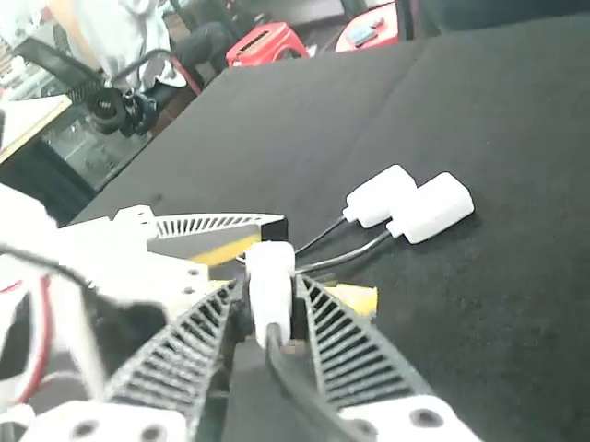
Hey, which is nearer the camera, the spot at pixel [317, 144] or the spot at pixel [276, 308]?
spot at pixel [276, 308]
Is the spot at pixel [112, 44] nearer than 4000mm to the camera or not? True or false?
True
The spot at pixel [345, 336] is less than 50mm from camera, true? True or false?
False
What is the depth value of the spot at pixel [282, 142]? (in mm)
474
Say how much deeper the spot at pixel [372, 224] sits than the spot at pixel [536, 218]. (in mm)
59
How far does the spot at pixel [112, 44] sit from the spot at pixel [536, 218]? (in mm)
2185
what's the real distance the spot at pixel [282, 142] to the spot at pixel [345, 336]
(in mm)
395
